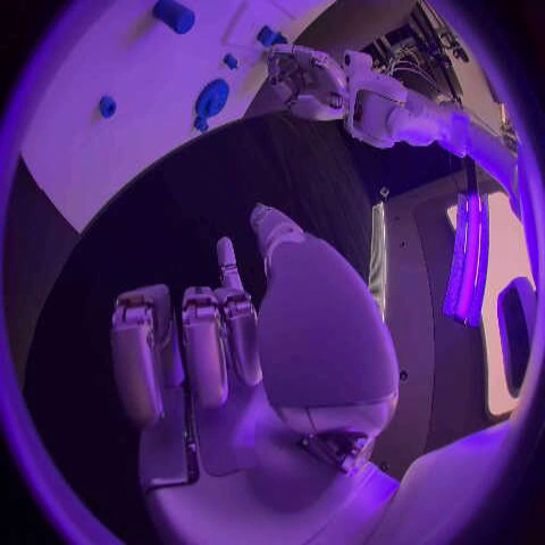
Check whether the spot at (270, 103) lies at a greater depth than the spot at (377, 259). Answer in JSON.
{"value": false}
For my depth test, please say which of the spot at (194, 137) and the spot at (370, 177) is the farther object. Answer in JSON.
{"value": "spot at (370, 177)"}
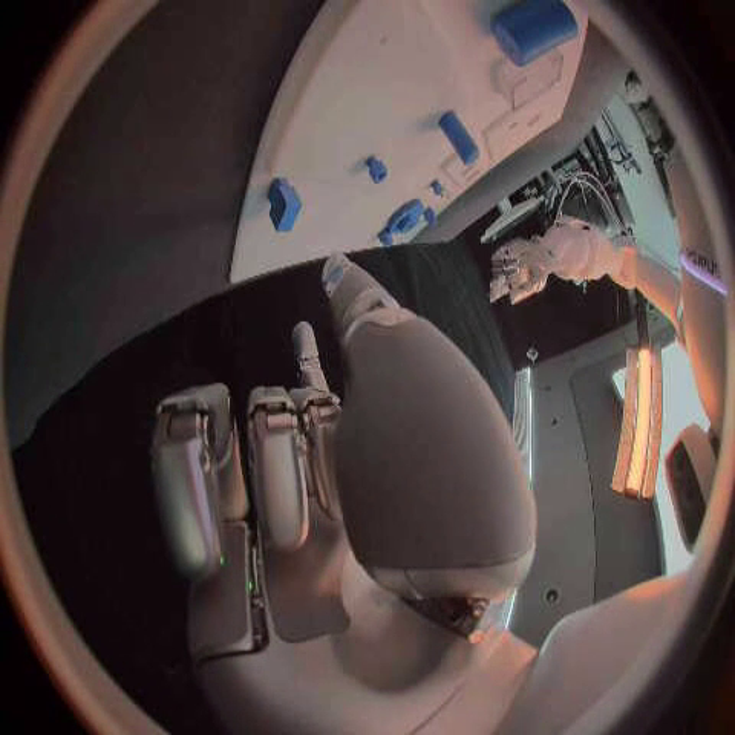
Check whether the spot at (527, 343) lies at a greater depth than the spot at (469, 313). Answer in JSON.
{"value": true}
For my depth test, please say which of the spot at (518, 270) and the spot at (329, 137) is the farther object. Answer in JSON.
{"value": "spot at (518, 270)"}
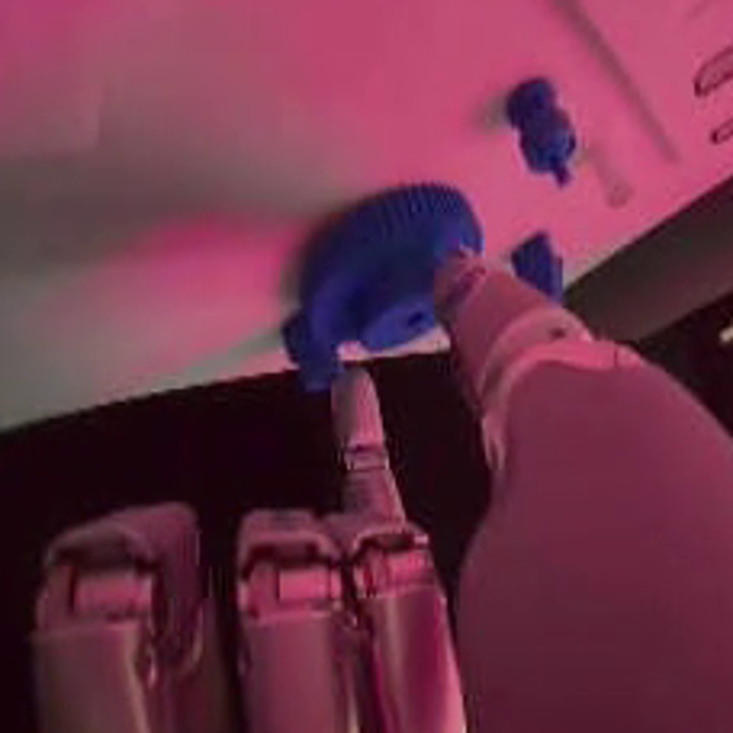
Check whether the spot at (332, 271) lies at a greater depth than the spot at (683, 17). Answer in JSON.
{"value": true}
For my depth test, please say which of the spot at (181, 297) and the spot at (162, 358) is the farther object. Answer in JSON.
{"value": "spot at (162, 358)"}
